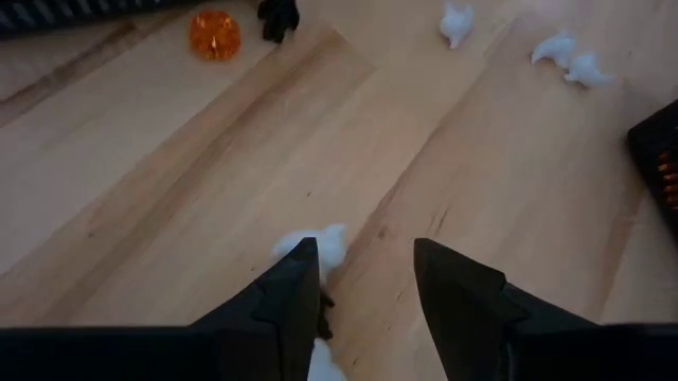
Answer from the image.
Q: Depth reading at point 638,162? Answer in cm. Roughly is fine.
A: Approximately 23 cm
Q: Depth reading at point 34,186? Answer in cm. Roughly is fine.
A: Approximately 13 cm
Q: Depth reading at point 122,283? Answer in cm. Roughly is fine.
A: Approximately 13 cm
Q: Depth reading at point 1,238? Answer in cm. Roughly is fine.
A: Approximately 12 cm
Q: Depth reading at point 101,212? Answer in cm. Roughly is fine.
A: Approximately 13 cm
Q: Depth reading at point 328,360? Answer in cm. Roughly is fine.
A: Approximately 14 cm
